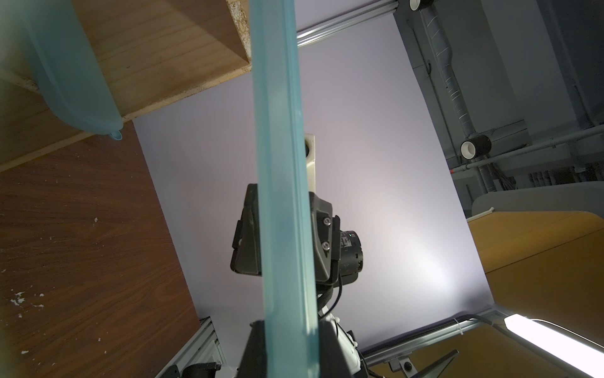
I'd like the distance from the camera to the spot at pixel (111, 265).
About 446 mm.
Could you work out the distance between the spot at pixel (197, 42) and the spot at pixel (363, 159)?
Close to 557 mm.
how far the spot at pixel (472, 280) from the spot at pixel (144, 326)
~960 mm
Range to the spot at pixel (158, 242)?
Approximately 604 mm.
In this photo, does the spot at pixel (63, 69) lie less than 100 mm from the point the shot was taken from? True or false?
False.
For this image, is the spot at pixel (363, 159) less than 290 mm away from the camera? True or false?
False.
